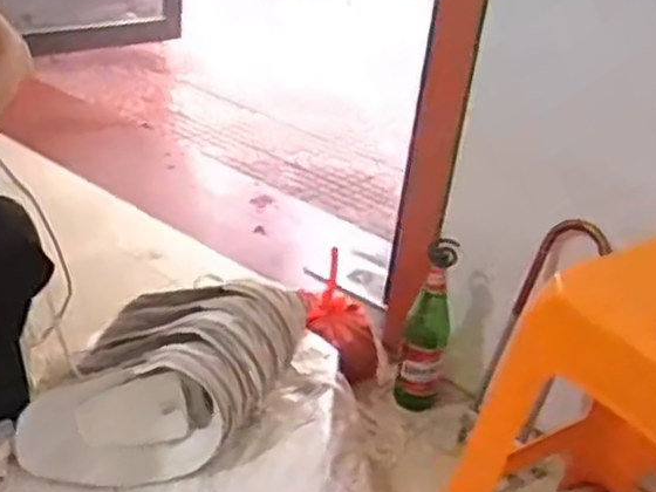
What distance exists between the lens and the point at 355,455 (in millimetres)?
1279

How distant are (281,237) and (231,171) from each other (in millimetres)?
392

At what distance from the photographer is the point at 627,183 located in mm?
1902

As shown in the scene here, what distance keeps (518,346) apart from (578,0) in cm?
113.9

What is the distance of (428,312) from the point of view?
139.2 centimetres

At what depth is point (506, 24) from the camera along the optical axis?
2.03 m

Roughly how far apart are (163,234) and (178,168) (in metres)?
0.77

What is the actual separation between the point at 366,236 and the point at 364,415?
2.382ft

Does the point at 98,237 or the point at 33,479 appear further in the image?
the point at 98,237

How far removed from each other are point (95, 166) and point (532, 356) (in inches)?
65.16

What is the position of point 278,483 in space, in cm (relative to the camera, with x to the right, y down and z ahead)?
(-6.4, 30.7, 107.3)

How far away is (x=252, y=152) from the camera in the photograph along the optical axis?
8.056ft

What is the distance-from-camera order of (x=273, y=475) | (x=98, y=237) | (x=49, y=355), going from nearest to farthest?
(x=273, y=475) < (x=49, y=355) < (x=98, y=237)

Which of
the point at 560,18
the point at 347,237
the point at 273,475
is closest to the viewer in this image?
the point at 273,475

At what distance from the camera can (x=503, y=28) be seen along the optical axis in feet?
6.78

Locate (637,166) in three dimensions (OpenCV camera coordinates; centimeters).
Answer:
(68.8, -17.5, 188.1)

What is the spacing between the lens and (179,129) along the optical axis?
2645 millimetres

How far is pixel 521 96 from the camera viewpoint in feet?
6.87

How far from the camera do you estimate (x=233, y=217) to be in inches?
86.49

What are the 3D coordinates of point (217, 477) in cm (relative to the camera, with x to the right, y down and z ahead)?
(-14.5, 30.2, 108.2)

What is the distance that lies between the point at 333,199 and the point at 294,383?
1.09m

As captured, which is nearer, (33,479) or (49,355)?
(33,479)
